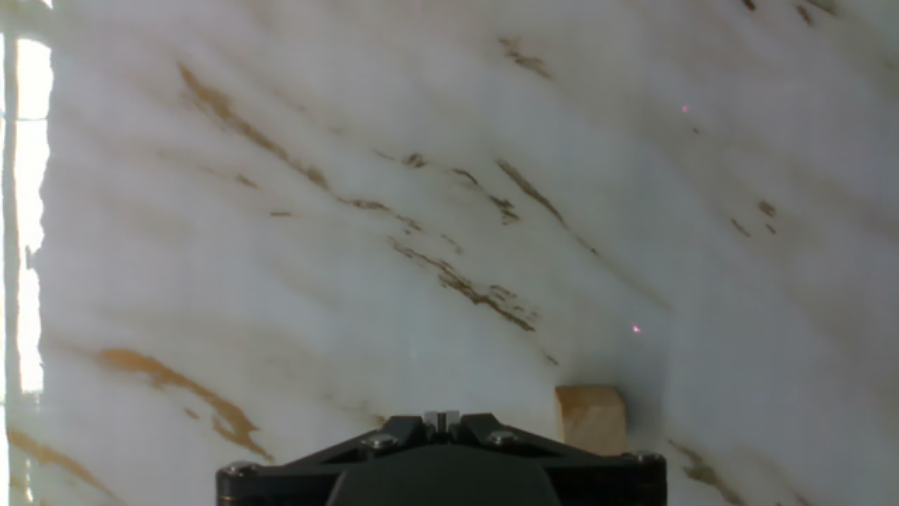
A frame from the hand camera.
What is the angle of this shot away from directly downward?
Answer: 5 degrees
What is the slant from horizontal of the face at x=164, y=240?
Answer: 0 degrees
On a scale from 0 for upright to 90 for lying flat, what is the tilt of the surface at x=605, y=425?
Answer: 88 degrees
